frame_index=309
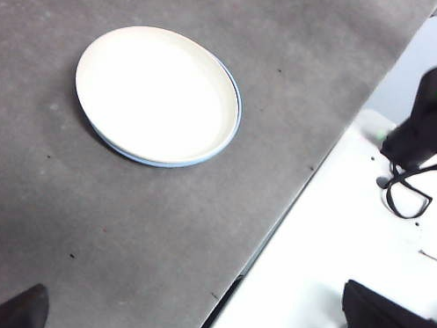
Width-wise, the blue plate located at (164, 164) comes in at 0.208m.
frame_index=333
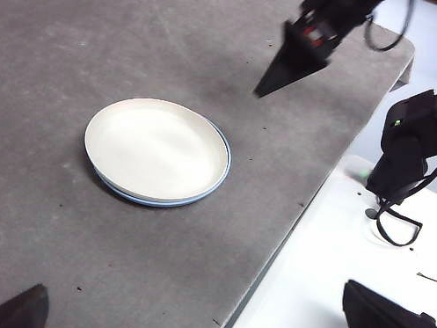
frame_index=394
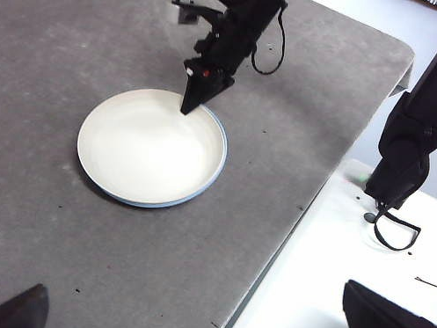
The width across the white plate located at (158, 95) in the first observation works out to 0.207m.
